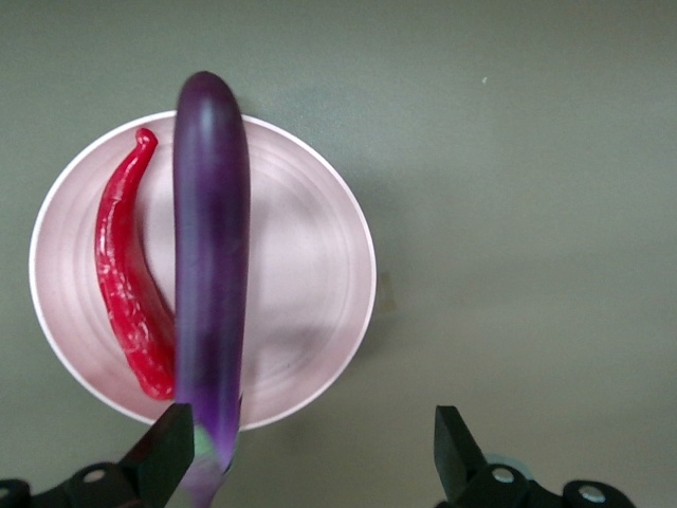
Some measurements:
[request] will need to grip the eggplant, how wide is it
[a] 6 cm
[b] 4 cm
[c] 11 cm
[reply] [b] 4 cm
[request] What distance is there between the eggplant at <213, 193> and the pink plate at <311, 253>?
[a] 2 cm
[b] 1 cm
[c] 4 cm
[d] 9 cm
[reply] [d] 9 cm
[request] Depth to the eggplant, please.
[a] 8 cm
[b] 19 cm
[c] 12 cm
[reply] [b] 19 cm
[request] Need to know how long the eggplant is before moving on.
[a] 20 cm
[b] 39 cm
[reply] [a] 20 cm
